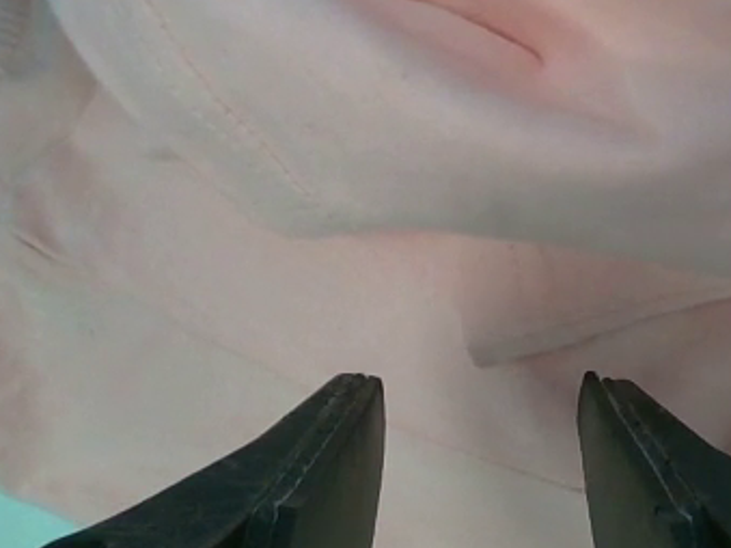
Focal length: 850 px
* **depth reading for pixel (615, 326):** 0.166 m
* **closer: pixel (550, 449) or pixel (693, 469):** pixel (693, 469)
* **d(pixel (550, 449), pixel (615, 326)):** 0.033 m
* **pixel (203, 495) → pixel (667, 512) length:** 0.048 m
